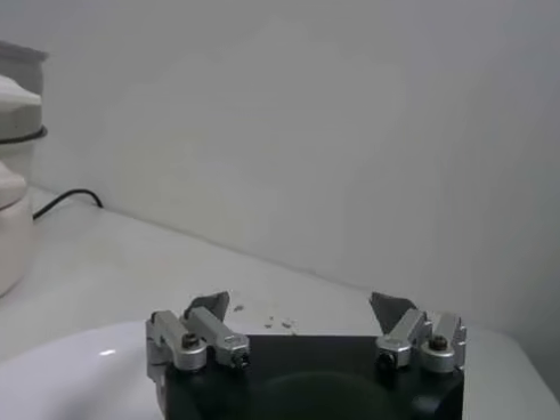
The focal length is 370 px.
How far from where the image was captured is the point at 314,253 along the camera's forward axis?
0.531 m

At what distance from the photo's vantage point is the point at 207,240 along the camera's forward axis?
0.571 m

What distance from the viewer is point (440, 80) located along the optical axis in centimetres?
44.2

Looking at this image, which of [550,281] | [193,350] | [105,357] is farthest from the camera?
[550,281]

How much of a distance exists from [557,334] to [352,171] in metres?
0.333

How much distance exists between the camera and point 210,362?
14.6cm

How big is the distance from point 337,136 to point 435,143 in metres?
0.122

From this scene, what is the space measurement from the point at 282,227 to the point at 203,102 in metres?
0.212

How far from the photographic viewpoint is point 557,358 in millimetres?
474

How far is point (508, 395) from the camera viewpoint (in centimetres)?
36.4

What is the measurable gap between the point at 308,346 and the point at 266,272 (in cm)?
35.6

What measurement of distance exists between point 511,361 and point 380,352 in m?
0.383

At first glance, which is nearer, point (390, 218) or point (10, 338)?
point (10, 338)

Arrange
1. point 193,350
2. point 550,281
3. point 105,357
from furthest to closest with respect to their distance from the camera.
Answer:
point 550,281 → point 105,357 → point 193,350

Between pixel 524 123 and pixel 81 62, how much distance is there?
62.9 cm

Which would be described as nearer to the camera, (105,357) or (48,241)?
(105,357)

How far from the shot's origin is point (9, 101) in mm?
243

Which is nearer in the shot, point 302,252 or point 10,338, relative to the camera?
point 10,338

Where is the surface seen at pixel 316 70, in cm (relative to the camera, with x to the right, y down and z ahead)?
(4.7, -18.0, 48.1)

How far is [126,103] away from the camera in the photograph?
0.571 metres

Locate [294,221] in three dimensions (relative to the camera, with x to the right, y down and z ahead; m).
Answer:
(0.021, 0.017, 0.529)

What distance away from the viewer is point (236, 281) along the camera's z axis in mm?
468

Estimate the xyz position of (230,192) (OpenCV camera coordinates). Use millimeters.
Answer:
(-72, -26, 547)
